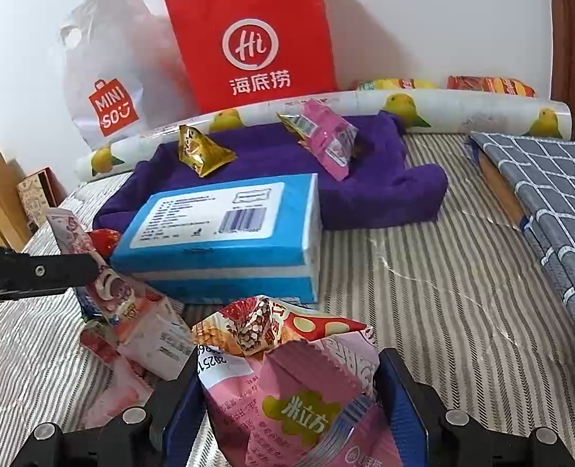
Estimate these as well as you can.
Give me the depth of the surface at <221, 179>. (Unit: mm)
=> 403 millimeters.
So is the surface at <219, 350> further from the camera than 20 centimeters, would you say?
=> No.
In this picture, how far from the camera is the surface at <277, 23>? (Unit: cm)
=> 39.7 centimeters.
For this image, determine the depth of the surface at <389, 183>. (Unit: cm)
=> 26.8 centimeters.
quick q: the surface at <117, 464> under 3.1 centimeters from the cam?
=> No.
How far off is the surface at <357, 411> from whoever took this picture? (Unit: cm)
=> 8.5 centimeters.
